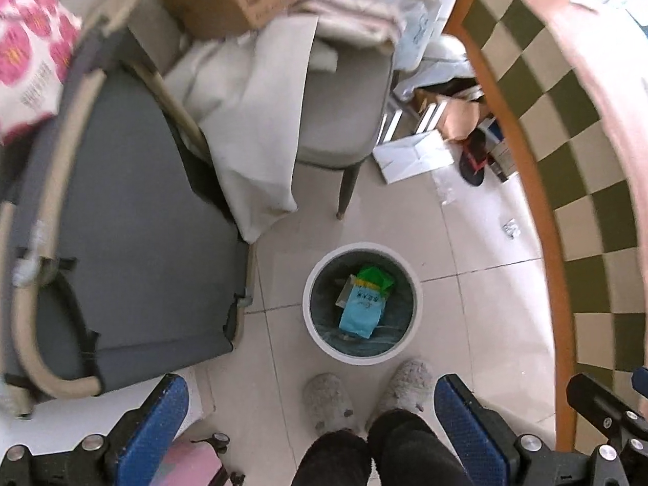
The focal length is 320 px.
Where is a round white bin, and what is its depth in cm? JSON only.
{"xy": [399, 323], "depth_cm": 67.6}
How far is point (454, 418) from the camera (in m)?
0.092
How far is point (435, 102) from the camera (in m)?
0.786
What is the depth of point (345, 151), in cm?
49.4
